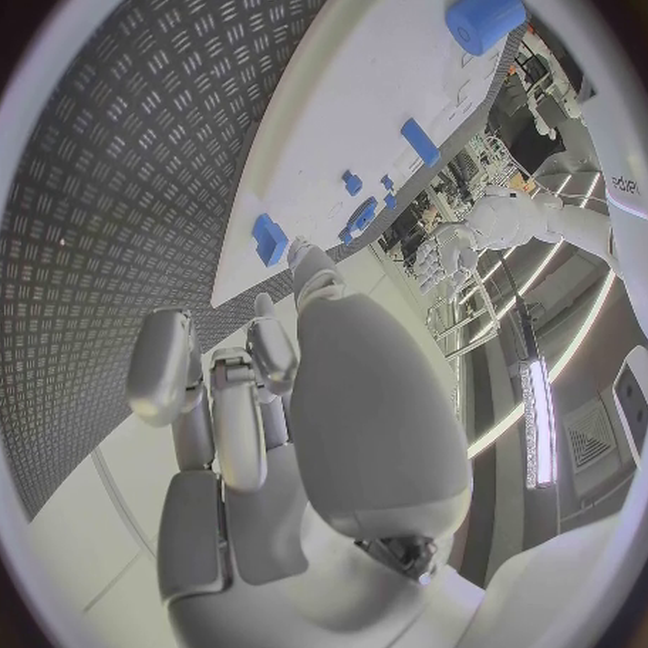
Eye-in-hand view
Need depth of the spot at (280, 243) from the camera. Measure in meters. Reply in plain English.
The distance from the camera to the spot at (280, 243) is 0.129 m.

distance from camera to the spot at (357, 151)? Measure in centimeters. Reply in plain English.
Measured from the camera, the spot at (357, 151) is 13.0 cm away.

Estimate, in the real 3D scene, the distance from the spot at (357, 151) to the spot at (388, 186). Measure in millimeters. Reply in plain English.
The spot at (388, 186) lies at a distance from the spot at (357, 151) of about 148 mm.

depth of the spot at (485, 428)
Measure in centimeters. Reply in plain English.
Measured from the camera, the spot at (485, 428) is 183.2 cm away.

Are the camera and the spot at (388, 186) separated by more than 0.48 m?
No

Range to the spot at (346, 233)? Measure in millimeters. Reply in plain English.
The spot at (346, 233) has a depth from the camera of 318 mm.

